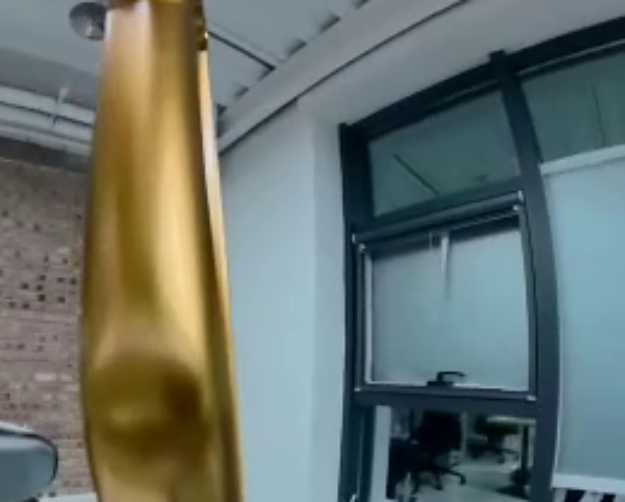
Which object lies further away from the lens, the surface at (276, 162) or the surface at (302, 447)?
the surface at (276, 162)

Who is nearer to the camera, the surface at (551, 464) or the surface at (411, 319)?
the surface at (551, 464)

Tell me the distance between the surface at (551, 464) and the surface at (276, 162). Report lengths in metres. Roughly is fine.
1.9 metres

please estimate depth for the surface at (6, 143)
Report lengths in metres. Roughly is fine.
1.7 metres

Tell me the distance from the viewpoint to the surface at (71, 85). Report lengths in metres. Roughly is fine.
1.9 metres

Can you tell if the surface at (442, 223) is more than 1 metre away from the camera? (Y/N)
Y

